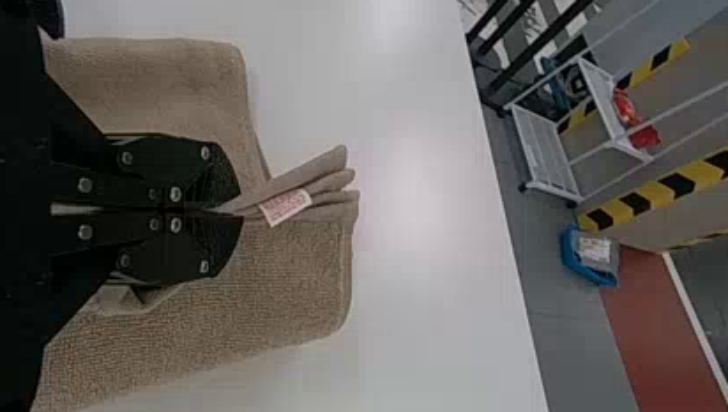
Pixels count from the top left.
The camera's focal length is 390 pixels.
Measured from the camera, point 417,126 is 0.48 meters away.
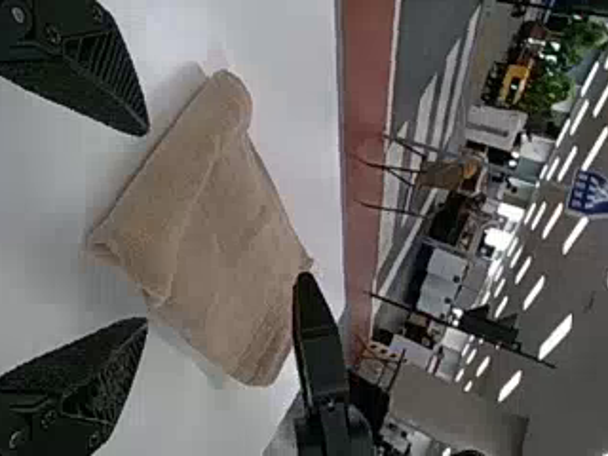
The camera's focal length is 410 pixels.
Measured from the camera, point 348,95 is 2.76 meters away.
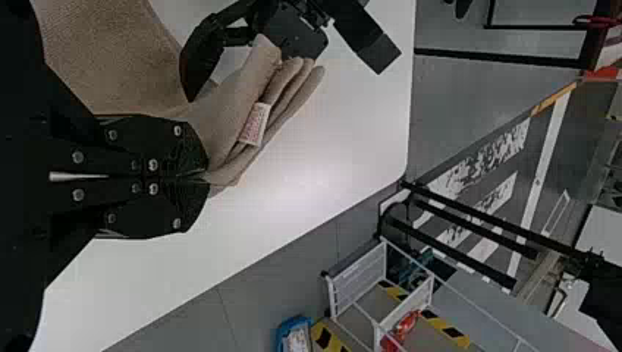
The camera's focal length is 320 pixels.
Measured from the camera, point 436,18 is 2.03 meters away.
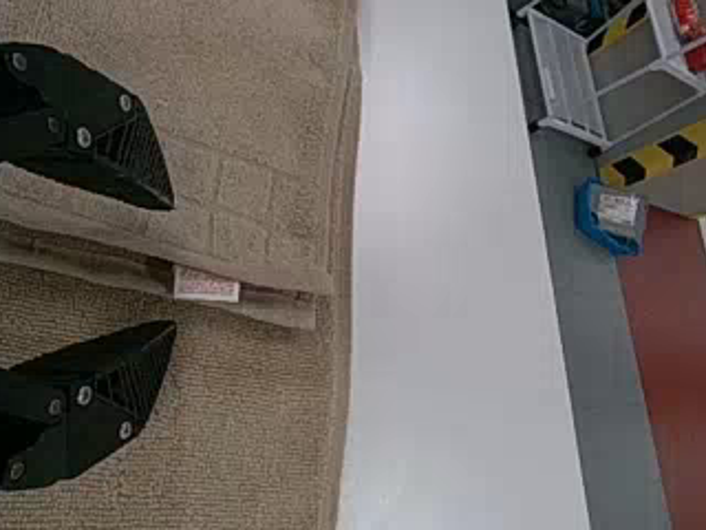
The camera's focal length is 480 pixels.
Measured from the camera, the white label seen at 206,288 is 0.20 meters away.
